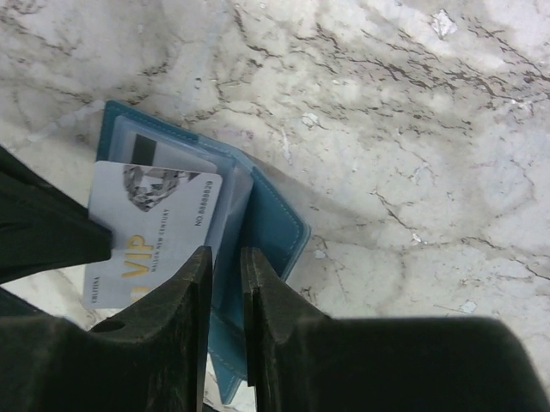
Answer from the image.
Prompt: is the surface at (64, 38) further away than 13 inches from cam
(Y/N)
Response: N

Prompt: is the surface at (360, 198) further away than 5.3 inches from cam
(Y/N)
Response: Y

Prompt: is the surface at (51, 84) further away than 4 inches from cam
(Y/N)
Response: Y

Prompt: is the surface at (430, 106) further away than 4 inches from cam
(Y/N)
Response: Y

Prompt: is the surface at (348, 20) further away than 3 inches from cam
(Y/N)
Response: Y

